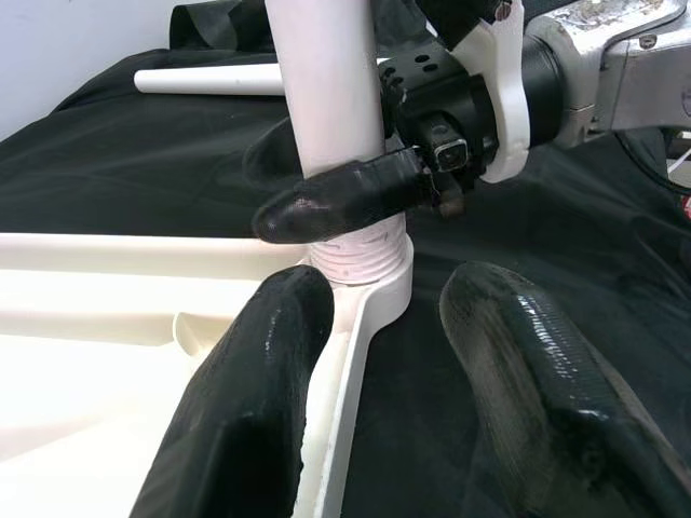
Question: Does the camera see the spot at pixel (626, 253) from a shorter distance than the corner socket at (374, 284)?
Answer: No.

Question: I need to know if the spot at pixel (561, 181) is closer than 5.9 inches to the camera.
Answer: No.

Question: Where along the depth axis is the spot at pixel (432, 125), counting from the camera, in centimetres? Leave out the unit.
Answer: 17.6

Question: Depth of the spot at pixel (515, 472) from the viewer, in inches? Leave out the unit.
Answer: 2.6

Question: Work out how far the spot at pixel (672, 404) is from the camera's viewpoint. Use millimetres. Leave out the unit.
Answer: 208

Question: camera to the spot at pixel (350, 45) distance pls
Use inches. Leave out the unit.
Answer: 6.2

